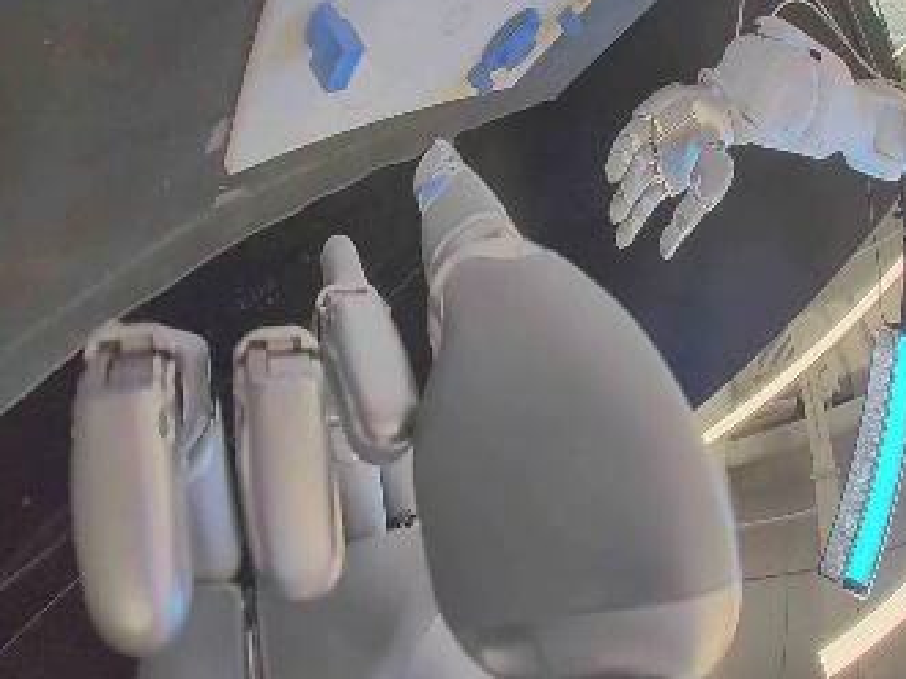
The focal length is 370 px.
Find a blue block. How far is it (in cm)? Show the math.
Location: (335, 47)
Edges: (335, 9), (335, 91)
Size in the image = 91 - 9 = 82 px
Real size ≈ 3.0 cm
Depth = focal length · real size / size in the image = 370 · 3.0 / 82 = 13.5 cm
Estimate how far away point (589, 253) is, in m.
1.283
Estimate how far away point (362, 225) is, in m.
0.953
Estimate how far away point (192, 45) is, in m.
0.107
